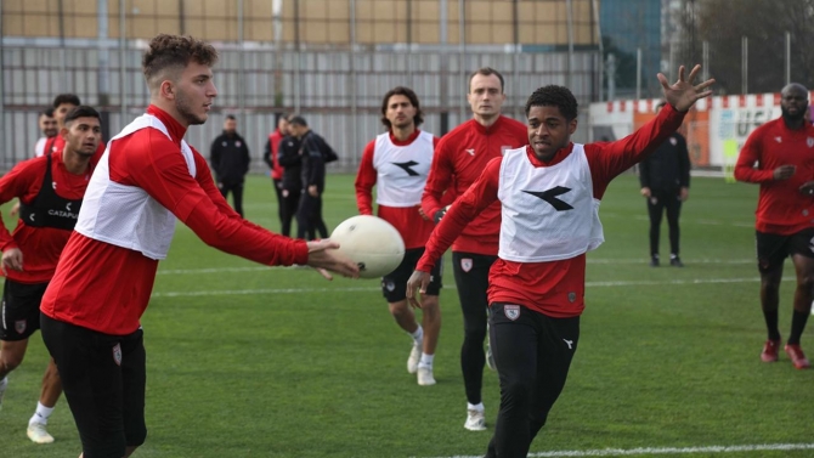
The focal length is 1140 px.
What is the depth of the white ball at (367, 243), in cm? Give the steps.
Edges: (346, 219), (393, 271)
True span ≈ 32.4 cm
Span in the image = √((393 - 346)² + (271 - 219)²) = 70 px
Depth = focal length × true span / span in the image = 1140 × 32.4 / 70 = 527.7 cm
